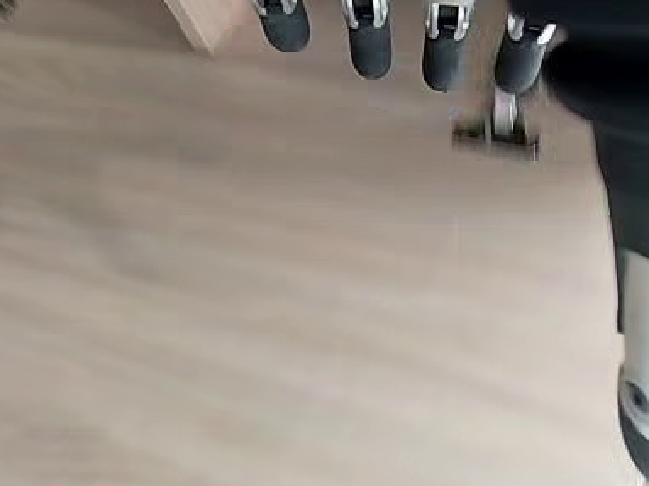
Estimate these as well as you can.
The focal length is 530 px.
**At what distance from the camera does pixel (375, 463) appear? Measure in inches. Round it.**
13 inches

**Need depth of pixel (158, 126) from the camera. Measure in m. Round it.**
0.48 meters

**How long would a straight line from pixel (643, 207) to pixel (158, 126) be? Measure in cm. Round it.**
46 centimeters

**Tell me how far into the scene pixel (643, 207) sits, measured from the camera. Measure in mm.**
65 millimeters

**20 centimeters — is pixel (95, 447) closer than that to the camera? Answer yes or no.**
no

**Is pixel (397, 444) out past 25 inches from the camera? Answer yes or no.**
no

